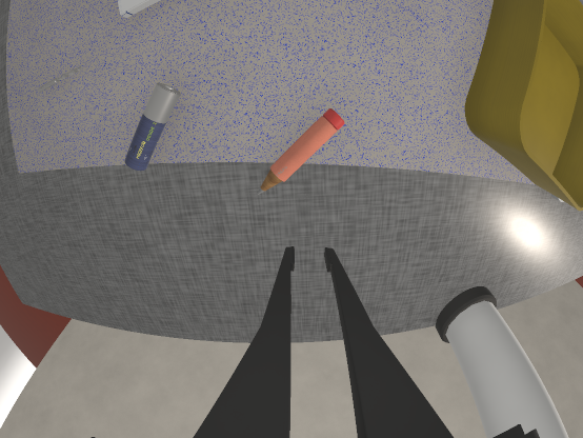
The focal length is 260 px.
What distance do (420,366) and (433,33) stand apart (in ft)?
1.551

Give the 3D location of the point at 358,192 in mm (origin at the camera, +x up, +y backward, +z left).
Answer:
(22, -214, -56)

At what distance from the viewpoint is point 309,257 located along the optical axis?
0.242 m

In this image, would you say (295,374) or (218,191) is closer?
(218,191)

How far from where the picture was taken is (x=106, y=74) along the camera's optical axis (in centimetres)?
16.1

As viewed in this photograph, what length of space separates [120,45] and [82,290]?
1.024 feet

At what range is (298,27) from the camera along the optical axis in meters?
0.155

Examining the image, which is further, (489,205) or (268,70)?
(489,205)

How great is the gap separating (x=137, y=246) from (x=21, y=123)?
0.212m

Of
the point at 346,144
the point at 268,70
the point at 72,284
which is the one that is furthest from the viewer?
the point at 72,284

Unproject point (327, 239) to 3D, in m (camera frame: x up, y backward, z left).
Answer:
(-0.018, -0.234, -0.033)

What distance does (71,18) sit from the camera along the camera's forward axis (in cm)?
12.9

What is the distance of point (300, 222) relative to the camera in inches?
8.89

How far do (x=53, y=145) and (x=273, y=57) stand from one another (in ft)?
0.788

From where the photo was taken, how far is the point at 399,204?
8.61 inches

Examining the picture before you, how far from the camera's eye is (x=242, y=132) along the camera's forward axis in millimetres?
191

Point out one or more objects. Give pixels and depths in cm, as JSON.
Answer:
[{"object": "marker", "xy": [303, 148], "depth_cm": 18.2}, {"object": "bin", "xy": [514, 79], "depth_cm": 11.9}, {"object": "battery", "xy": [151, 126], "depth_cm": 16.7}]

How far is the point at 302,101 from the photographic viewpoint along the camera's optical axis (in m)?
0.181
